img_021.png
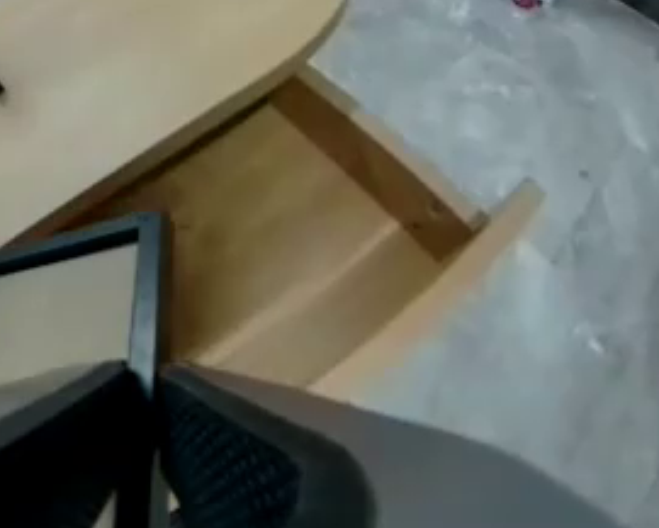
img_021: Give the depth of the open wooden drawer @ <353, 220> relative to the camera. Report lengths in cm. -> 30.1 centimetres.
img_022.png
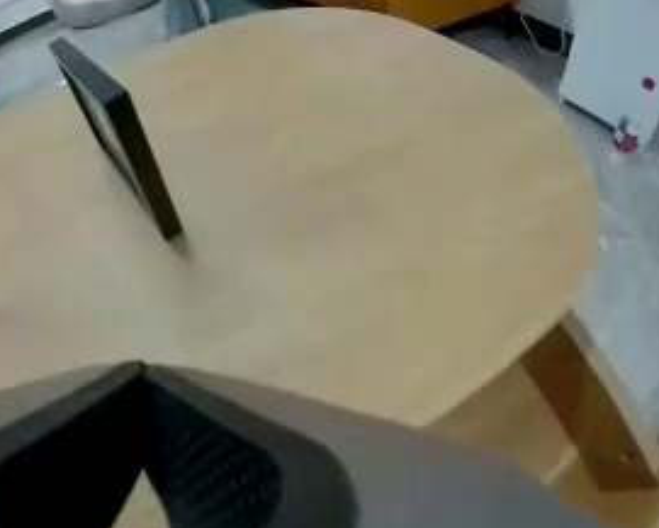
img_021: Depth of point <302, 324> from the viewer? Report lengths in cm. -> 27.3 centimetres.
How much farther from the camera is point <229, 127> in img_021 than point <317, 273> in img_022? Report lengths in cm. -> 8.8 centimetres.
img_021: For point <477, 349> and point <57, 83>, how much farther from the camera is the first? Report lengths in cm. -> 28.2 centimetres.
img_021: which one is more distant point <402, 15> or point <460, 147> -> Point <402, 15>.
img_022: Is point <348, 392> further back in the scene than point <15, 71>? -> No.
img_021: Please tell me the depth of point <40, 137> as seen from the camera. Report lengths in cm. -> 18.1 centimetres.
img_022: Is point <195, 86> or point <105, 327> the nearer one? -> Point <105, 327>.
